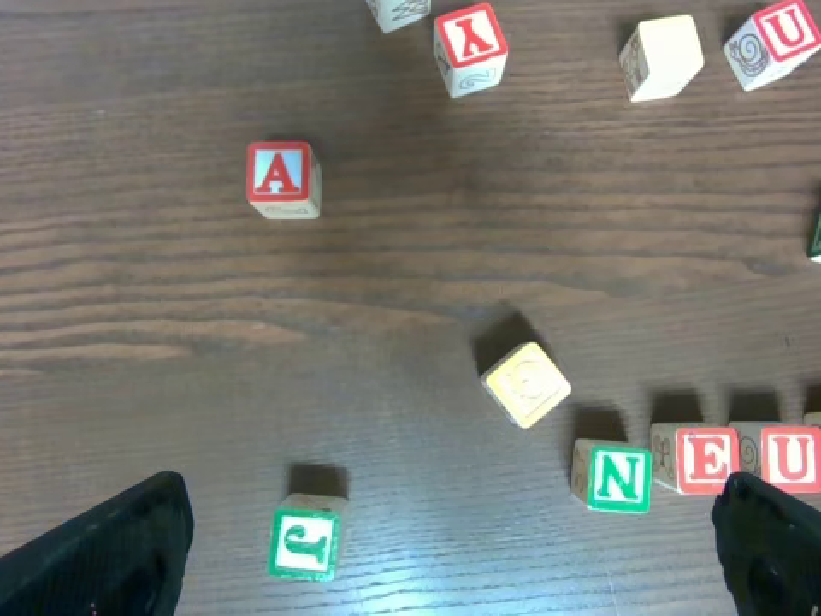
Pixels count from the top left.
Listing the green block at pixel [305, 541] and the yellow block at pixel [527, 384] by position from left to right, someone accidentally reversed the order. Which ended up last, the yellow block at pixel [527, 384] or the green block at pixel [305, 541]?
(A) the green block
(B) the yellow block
(A) the green block
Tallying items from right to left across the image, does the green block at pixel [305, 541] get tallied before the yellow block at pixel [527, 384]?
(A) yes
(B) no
(B) no
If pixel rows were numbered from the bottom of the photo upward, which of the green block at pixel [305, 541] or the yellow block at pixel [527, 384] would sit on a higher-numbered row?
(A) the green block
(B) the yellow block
(B) the yellow block
